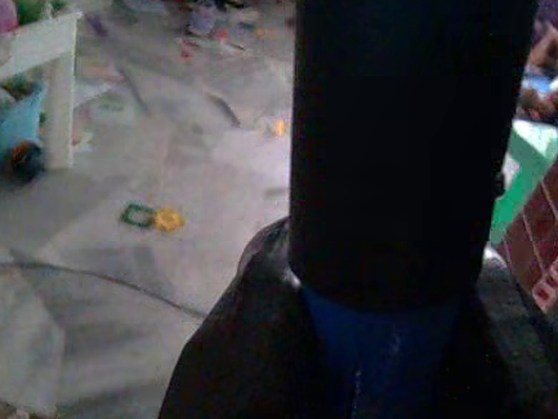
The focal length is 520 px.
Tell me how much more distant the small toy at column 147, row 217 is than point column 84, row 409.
42.5 cm

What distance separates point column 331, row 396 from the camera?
6.6 cm

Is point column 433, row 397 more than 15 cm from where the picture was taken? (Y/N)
N

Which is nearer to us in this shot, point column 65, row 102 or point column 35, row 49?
point column 35, row 49

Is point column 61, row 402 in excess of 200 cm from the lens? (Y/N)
N

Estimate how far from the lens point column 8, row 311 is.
103.5 cm

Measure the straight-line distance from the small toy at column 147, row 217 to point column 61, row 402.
52.6 cm

